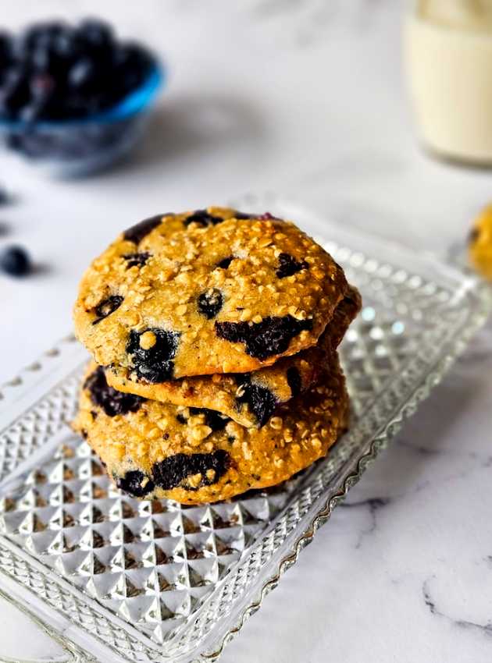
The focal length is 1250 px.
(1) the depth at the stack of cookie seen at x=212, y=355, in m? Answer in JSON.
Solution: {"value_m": 0.318}
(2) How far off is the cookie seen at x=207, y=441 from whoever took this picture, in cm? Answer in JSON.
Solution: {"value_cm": 33.5}
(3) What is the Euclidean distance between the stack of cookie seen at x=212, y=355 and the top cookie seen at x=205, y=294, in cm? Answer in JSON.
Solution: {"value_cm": 2.0}
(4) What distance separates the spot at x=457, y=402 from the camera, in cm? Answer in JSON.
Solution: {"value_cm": 39.8}
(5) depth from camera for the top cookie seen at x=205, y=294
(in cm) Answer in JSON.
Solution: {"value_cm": 33.1}
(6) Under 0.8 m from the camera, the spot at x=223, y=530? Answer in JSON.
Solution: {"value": true}
